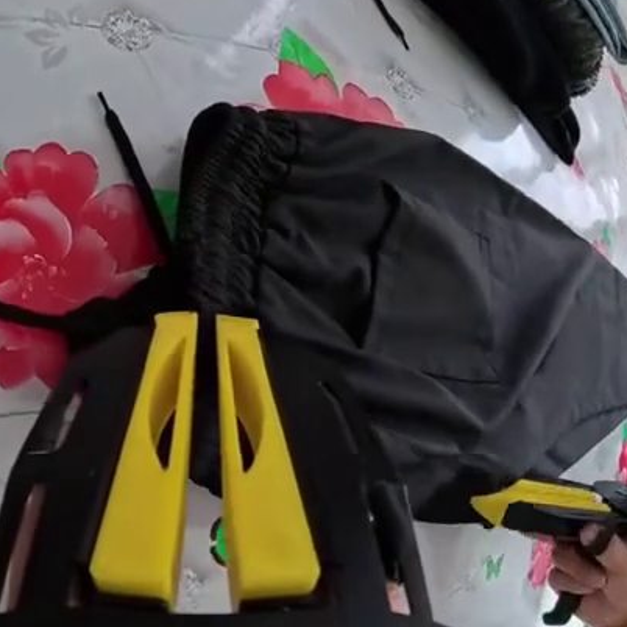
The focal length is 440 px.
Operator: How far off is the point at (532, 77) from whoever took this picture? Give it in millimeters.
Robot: 477 mm.
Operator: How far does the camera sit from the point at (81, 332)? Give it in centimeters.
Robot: 21.0 cm.
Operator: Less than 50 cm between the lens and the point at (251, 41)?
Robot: Yes.
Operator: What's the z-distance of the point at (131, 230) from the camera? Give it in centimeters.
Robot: 23.8 cm.
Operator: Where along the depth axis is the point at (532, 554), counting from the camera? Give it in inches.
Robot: 19.2 in.
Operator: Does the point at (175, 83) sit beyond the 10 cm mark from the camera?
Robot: Yes.
